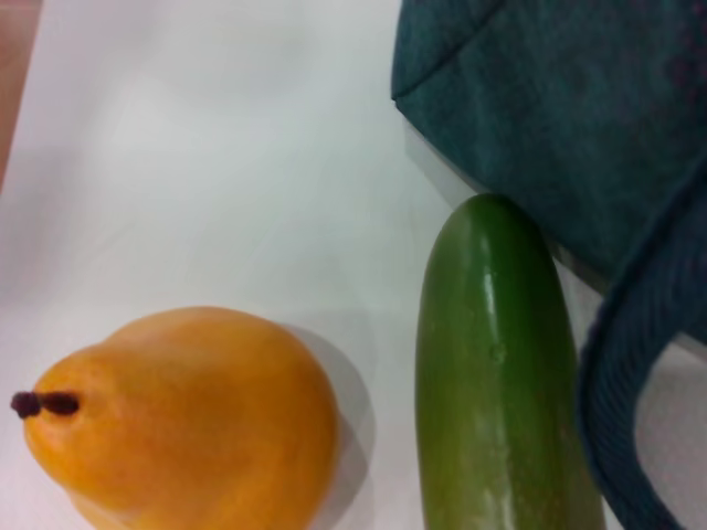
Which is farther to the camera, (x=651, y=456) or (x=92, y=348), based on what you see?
(x=651, y=456)

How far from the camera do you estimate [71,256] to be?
0.798ft

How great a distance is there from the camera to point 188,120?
260 millimetres

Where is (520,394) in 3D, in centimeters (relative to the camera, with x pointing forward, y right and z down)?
(15.9, 3.8, 3.0)

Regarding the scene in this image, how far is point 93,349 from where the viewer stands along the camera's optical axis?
0.150 m

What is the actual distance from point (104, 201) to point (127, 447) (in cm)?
13.6

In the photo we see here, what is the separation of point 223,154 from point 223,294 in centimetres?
5.6

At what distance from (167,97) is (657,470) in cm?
22.1

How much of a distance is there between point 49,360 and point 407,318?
12.4 cm

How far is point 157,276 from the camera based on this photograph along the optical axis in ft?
0.790

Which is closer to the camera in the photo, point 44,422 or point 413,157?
point 44,422

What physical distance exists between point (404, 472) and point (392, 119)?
131mm

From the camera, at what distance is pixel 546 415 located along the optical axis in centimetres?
15.8

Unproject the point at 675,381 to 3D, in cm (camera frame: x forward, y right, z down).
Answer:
(22.5, 10.5, 3.8)

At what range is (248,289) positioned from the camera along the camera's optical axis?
23.9 centimetres

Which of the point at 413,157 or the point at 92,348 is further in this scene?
the point at 413,157

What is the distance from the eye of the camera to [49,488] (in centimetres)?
21.9

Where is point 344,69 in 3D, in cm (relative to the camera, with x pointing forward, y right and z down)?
(26.7, -0.7, -7.9)

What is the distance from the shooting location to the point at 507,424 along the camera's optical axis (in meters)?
0.157

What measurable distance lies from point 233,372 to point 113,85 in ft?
0.505

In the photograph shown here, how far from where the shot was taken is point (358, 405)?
224 millimetres

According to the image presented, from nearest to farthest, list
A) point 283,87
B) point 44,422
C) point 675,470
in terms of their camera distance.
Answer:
1. point 44,422
2. point 675,470
3. point 283,87

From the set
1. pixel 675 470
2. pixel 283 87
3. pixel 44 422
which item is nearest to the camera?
pixel 44 422
